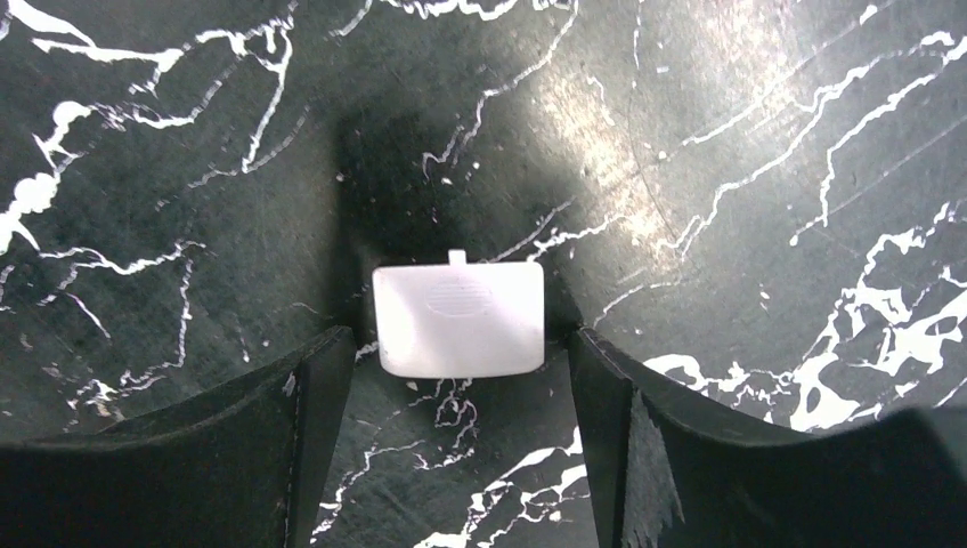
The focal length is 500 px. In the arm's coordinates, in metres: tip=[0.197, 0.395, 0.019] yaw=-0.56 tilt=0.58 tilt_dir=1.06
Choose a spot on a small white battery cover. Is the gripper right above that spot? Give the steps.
Small white battery cover: pixel (458, 319)
Spot straight below the gripper: (458, 337)
Offset right in the picture ≈ 0.001 m
Offset up in the picture ≈ 0.006 m
Picture right, in the arm's axes = (cos(yaw), sin(yaw)) = (cos(-0.56), sin(-0.56)) = (0.847, -0.531)
Picture up, in the arm's axes = (-sin(yaw), cos(yaw)) = (0.531, 0.847)
Move = offset right × picture right + offset up × picture up = 0.001 × (0.847, -0.531) + 0.006 × (0.531, 0.847) = (0.004, 0.005) m
Target = tip + move = (0.197, 0.395) + (0.004, 0.005) = (0.201, 0.400) m
Length of the move = √(0.004² + 0.005²) = 0.006 m
Lined up (within 0.02 m)? 0.006 < 0.02, so yes
